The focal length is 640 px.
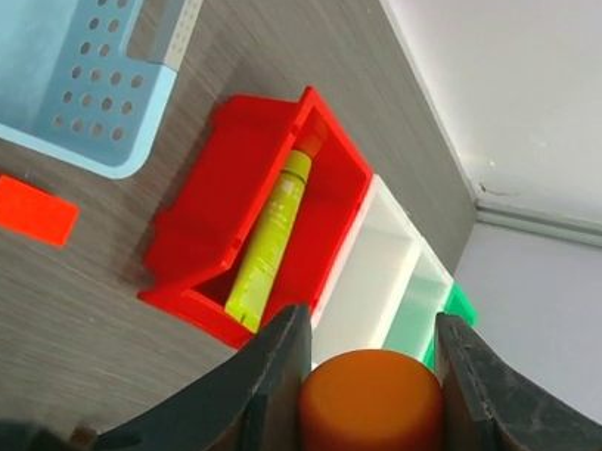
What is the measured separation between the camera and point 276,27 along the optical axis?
20.77 inches

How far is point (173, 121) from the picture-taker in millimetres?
463

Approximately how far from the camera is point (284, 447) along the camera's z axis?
10.7cm

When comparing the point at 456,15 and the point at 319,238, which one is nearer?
the point at 319,238

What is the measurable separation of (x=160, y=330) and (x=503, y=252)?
61.7cm

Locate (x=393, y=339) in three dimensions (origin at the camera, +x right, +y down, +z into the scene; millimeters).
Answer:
(106, 130, 715)

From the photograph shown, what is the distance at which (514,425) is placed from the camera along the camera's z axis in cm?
7.7

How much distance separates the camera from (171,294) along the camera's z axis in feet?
1.43

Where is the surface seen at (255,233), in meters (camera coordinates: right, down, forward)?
(-0.033, 0.007, 0.509)

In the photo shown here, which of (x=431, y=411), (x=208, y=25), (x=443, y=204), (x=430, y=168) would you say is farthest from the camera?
(x=443, y=204)

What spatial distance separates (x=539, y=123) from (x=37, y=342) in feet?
1.90

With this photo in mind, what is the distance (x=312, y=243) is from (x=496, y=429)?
1.491ft

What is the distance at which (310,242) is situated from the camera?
0.53 metres

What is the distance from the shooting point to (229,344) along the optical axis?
0.52m

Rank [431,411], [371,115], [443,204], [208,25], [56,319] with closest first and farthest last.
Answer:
[431,411], [56,319], [208,25], [371,115], [443,204]

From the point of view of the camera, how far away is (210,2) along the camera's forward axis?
467 mm

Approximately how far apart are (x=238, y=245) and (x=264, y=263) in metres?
0.08

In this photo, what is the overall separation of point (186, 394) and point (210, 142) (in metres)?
0.40

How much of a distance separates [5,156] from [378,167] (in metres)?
0.41

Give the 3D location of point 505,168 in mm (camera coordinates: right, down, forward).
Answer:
(283, -78, 856)

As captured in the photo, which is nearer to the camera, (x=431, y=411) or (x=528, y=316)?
(x=431, y=411)

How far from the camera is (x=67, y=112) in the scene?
36.8 centimetres

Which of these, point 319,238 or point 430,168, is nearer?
point 319,238
